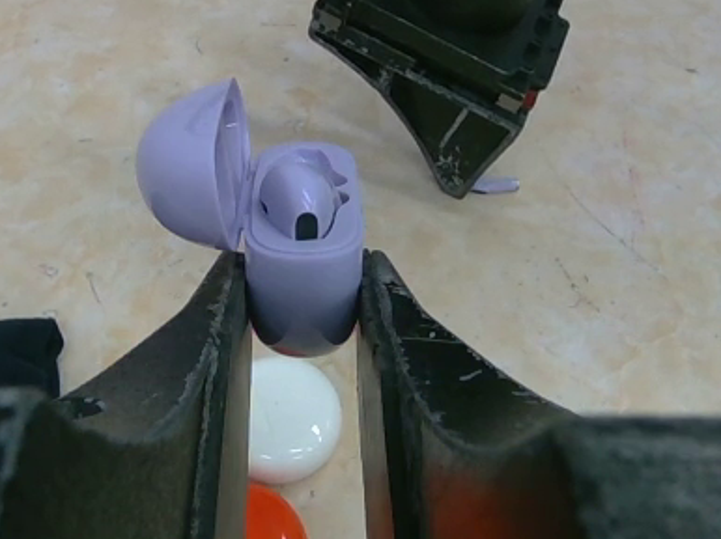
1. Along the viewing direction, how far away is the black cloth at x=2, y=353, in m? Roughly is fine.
Roughly 0.28 m from the viewpoint.
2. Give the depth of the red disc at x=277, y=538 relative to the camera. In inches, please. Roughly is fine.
Around 10 in.
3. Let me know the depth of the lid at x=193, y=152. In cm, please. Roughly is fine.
Close to 12 cm.
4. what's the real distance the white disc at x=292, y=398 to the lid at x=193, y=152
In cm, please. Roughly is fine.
approx 18 cm
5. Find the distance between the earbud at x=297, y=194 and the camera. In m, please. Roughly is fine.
Estimated at 0.12 m.
